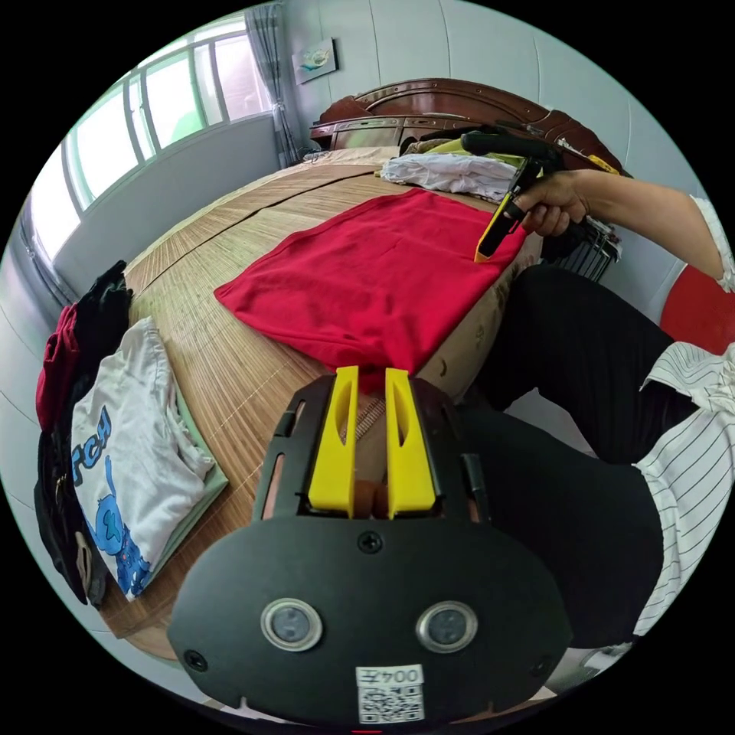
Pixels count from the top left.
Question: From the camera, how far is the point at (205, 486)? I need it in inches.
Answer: The point at (205, 486) sits about 6.2 inches away.

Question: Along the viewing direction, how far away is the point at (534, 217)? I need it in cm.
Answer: The depth is 21.9 centimeters.

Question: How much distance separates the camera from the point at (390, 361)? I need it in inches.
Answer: Estimated at 8.5 inches.

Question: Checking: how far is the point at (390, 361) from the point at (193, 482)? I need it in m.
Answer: They're about 0.233 meters apart.

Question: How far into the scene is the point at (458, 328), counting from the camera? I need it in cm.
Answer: Estimated at 25.7 centimeters.

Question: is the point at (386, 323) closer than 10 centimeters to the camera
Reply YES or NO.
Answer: NO

